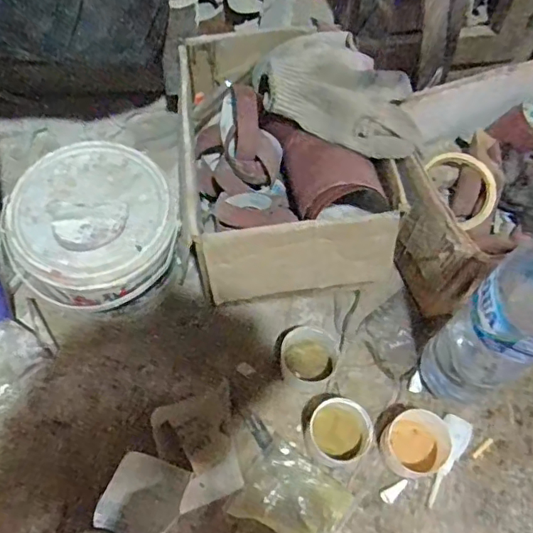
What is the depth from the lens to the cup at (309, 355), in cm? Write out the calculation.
Edges: (308, 326), (308, 393)
Physical size across the line of sight: about 7.8 cm
Apparent size = 393 - 326 = 67 px
Focal length: about 540 px
Depth = focal length * physical size / apparent size = 540 * 7.8 / 67 = 62.9 cm
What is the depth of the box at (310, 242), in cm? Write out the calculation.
Edges: (289, 29), (289, 294)
Physical size across the line of sight: about 30.7 cm
Apparent size = 294 - 29 = 265 px
Depth = focal length * physical size / apparent size = 540 * 30.7 / 265 = 62.6 cm
